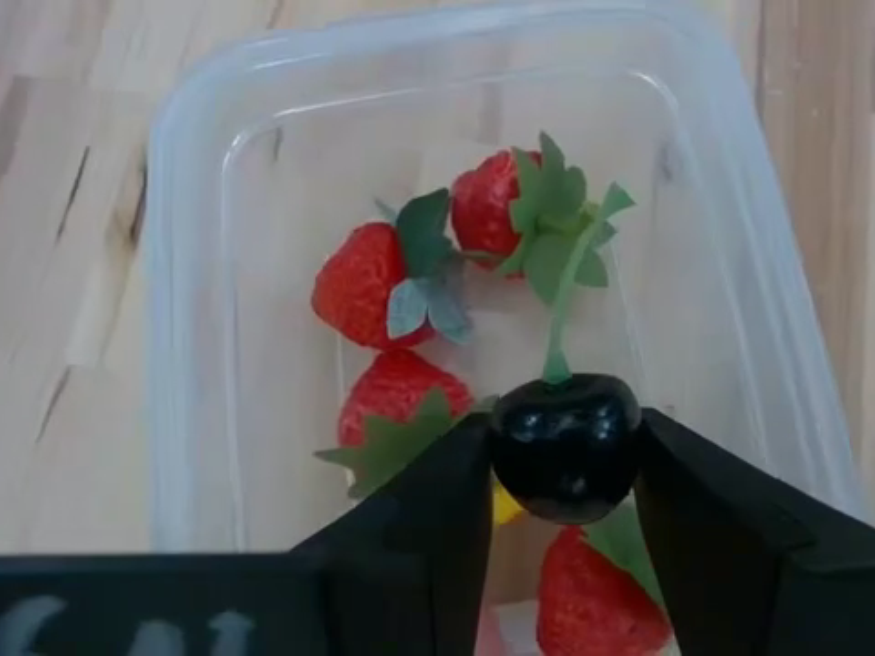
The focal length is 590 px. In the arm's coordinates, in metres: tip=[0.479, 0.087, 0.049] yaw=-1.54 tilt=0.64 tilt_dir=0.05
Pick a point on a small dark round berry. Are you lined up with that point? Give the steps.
Small dark round berry: at (566, 443)
Spot straight below the gripper: (559, 437)
Error right in the image ~ 0.000 m
Error up in the image ~ -0.004 m
Image right, in the arm's axes = (cos(yaw), sin(yaw)) = (cos(-1.54), sin(-1.54)) = (0.031, -1.000)
Image up, in the arm's axes = (-sin(yaw), cos(yaw)) = (1.000, 0.031)
Move = error right * image right + error up * image up = 0.000 * (0.031, -1.000) + (-0.004) * (1.000, 0.031) = (-0.004, 0.000) m
Goal = tip + move = (0.479, 0.087) + (-0.004, 0.000) = (0.475, 0.087) m
Length of the move = sqrt((-0.004)**2 + 0.000**2) = 0.004 m
Lined up (within 0.02 m)? 0.004 < 0.02, so yes
